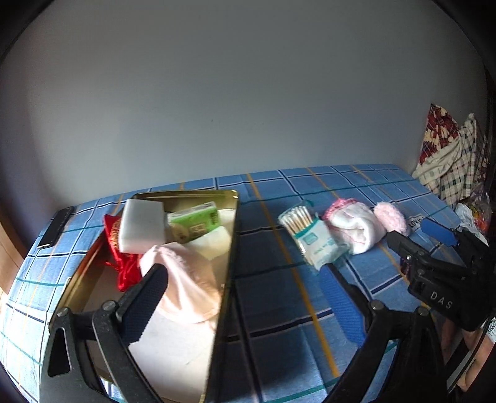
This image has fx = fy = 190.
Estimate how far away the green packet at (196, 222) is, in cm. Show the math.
True span ≈ 6.6 cm
Opposite edges: (171, 229), (218, 216)
Span in pixels = √((218 - 171)² + (229 - 216)²) = 49 px
Distance = focal length × true span / span in pixels = 190 × 6.6 / 49 = 25.6 cm
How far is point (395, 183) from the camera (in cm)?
39.9
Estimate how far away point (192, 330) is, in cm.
16.2
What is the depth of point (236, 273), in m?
0.23
